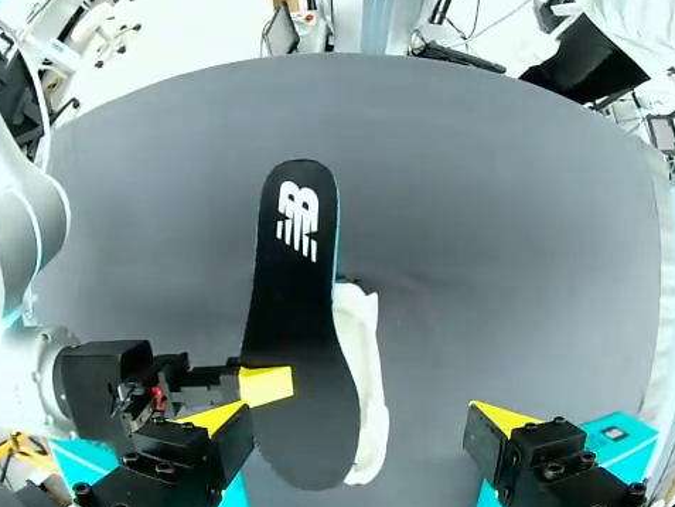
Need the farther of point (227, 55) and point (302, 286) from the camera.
point (227, 55)
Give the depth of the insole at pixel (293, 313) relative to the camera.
212 mm
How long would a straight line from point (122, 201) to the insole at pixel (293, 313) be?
431 mm
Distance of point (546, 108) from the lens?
418 mm
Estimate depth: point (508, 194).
404 mm
